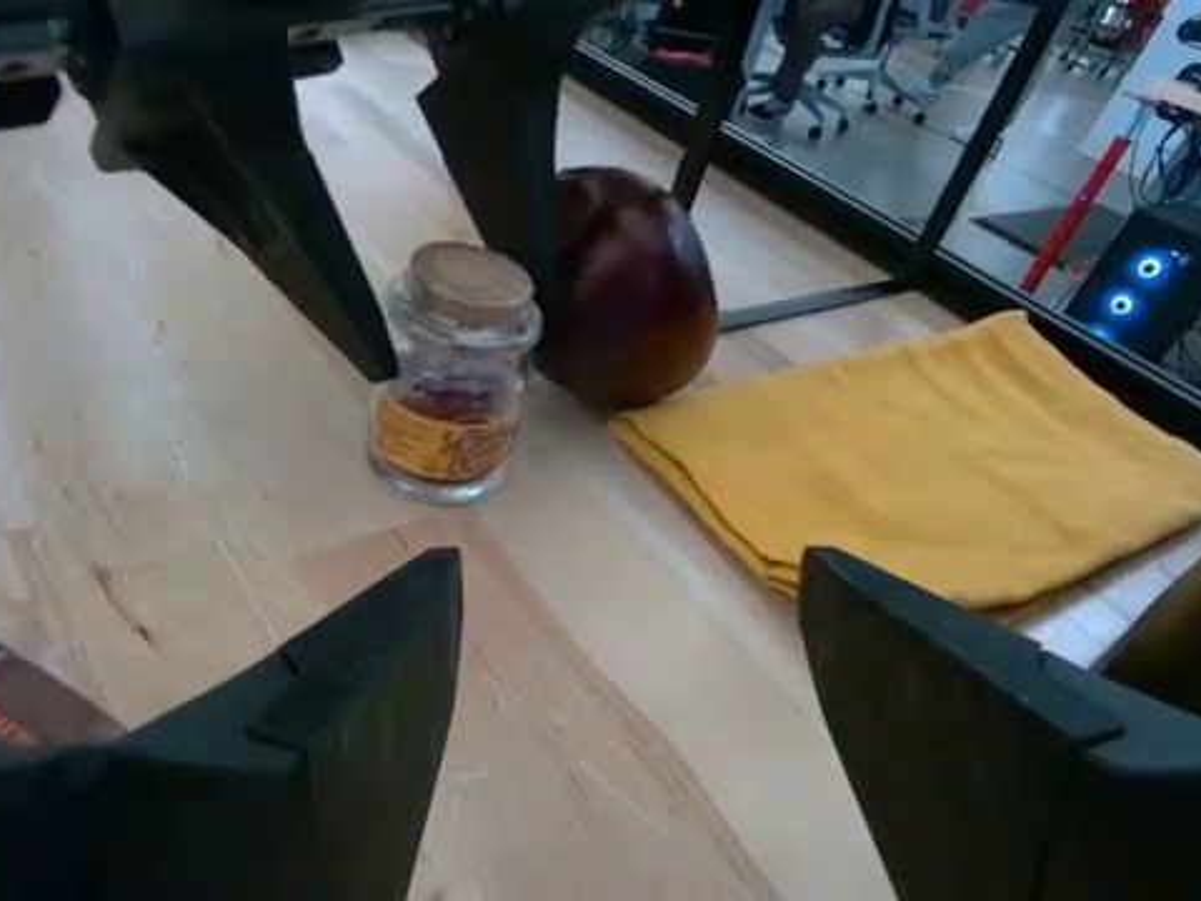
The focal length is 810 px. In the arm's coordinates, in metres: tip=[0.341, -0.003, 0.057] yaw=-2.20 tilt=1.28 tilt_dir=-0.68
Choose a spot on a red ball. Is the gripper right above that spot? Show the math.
Red ball: pixel (631, 311)
Going straight down, the gripper lands at: (548, 845)
Error right in the image ≈ 0.012 m
Error up in the image ≈ 0.133 m
Image right, in the arm's axes = (cos(yaw), sin(yaw)) = (cos(-2.20), sin(-2.20)) = (-0.589, -0.808)
Image up, in the arm's axes = (-sin(yaw), cos(yaw)) = (0.808, -0.589)
Move = error right × image right + error up × image up = 0.012 × (-0.589, -0.808) + 0.133 × (0.808, -0.589) = (0.100, -0.088) m
New position = tip + move = (0.341, -0.003) + (0.100, -0.088) = (0.441, -0.091) m
Length of the move = √(0.100² + (-0.088)²) = 0.133 m
Lined up (within 0.02 m)? 0.133 ≥ 0.02, so no
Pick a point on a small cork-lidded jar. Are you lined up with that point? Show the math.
Small cork-lidded jar: pixel (459, 309)
Going straight down, the gripper lands at: (548, 845)
Error right in the image ≈ -0.034 m
Error up in the image ≈ 0.100 m
Image right, in the arm's axes = (cos(yaw), sin(yaw)) = (cos(-2.20), sin(-2.20)) = (-0.589, -0.808)
Image up, in the arm's axes = (-sin(yaw), cos(yaw)) = (0.808, -0.589)
Move = error right × image right + error up × image up = -0.034 × (-0.589, -0.808) + 0.100 × (0.808, -0.589) = (0.101, -0.031) m
New position = tip + move = (0.341, -0.003) + (0.101, -0.031) = (0.442, -0.034) m
Length of the move = √(0.101² + (-0.031)²) = 0.106 m
Lined up (within 0.02 m)? 0.106 ≥ 0.02, so no
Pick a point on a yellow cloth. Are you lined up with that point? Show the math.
Yellow cloth: pixel (937, 454)
Going straight down, the gripper lands at: (548, 845)
Error right in the image ≈ 0.136 m
Error up in the image ≈ 0.152 m
Image right, in the arm's axes = (cos(yaw), sin(yaw)) = (cos(-2.20), sin(-2.20)) = (-0.589, -0.808)
Image up, in the arm's axes = (-sin(yaw), cos(yaw)) = (0.808, -0.589)
Move = error right × image right + error up × image up = 0.136 × (-0.589, -0.808) + 0.152 × (0.808, -0.589) = (0.043, -0.199) m
New position = tip + move = (0.341, -0.003) + (0.043, -0.199) = (0.384, -0.202) m
Length of the move = √(0.043² + (-0.199)²) = 0.204 m
Lined up (within 0.02 m)? 0.204 ≥ 0.02, so no
